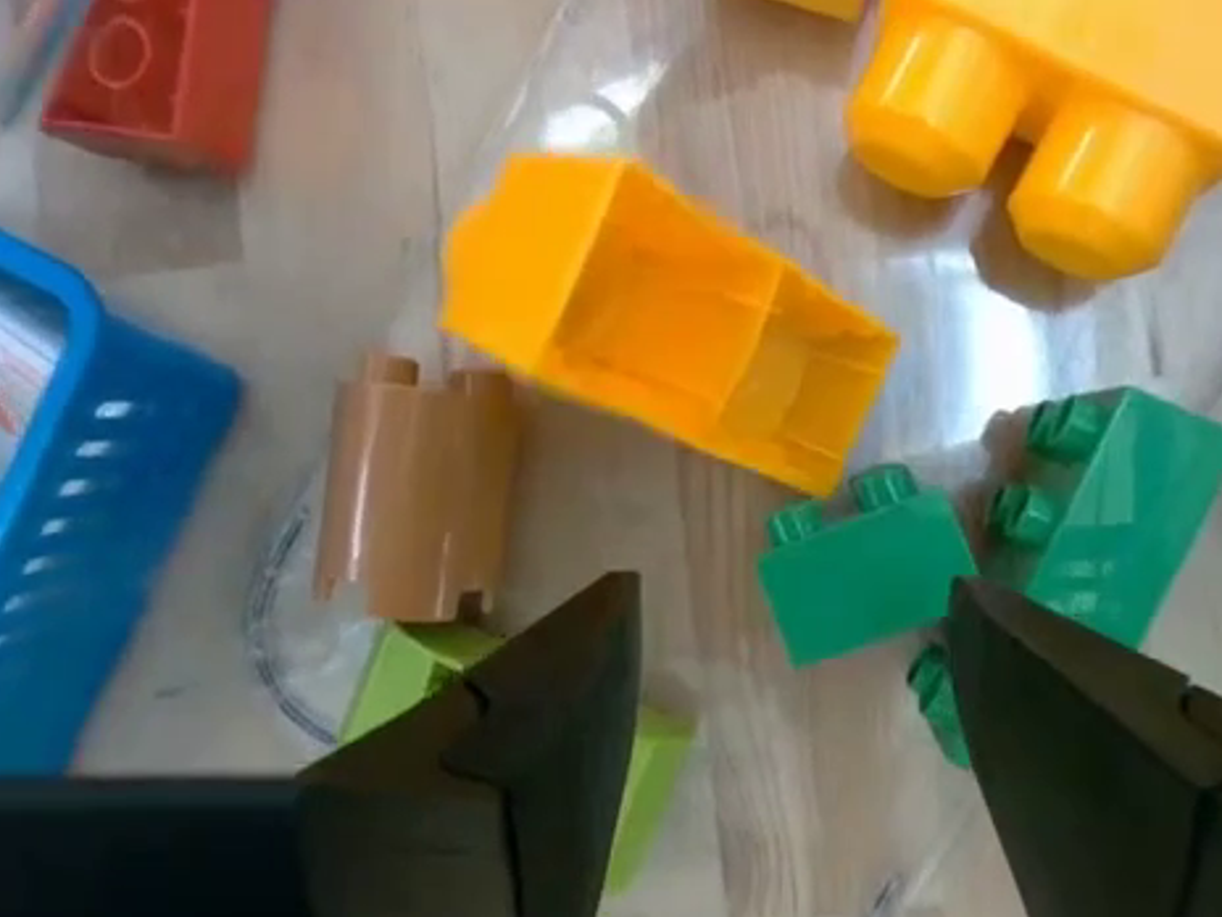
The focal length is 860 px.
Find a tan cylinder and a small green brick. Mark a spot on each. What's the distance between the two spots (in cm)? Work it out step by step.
Tan cylinder: at (420, 472), depth ~ 14.8 cm
Small green brick: at (859, 573), depth ~ 13.5 cm
Offset across the image ~ 7.6 cm
Depth offset = 14.8 - 13.5 = 1.3 cm
Straight-line distance = sqrt(offset across the image**2 + depth offset**2) = sqrt(7.6**2 + 1.3**2) = 7.7 cm
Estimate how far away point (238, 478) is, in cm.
18.2
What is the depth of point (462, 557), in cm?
14.9
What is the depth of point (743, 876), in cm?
17.3
